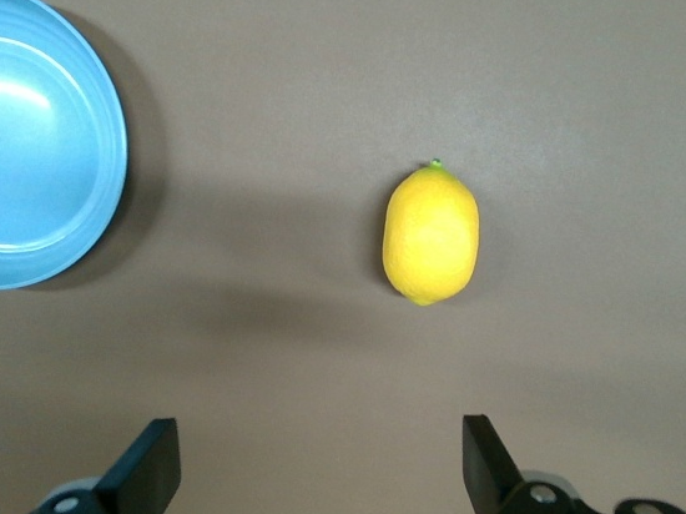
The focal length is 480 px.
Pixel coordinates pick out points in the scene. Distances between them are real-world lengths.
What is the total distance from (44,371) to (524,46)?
418 millimetres

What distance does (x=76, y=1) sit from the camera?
1.050 feet

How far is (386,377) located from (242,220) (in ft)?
0.511

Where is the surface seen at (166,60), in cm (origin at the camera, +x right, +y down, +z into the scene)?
(-12.0, -13.3, 32.5)

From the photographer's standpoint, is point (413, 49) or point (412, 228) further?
point (413, 49)

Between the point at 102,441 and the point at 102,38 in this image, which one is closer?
the point at 102,38

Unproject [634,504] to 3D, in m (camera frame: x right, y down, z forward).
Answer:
(0.060, 0.051, 0.099)

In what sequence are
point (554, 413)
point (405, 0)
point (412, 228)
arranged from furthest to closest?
point (554, 413) > point (405, 0) > point (412, 228)

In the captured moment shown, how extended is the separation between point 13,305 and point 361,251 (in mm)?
259

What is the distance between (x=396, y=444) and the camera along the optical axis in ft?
1.213

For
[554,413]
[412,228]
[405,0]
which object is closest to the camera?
[412,228]

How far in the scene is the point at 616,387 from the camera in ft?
1.171

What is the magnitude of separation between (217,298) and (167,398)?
0.289 ft

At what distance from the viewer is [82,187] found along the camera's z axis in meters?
0.332

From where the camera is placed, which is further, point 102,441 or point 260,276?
point 102,441

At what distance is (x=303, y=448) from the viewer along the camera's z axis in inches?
14.65

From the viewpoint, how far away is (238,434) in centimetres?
37.2

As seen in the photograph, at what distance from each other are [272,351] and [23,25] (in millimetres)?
274

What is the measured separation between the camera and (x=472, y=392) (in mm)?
361

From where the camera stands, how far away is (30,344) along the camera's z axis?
363 millimetres

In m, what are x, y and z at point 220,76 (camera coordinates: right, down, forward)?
(-0.083, -0.123, 0.326)

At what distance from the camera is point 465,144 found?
0.330m

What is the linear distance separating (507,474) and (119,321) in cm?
31.7
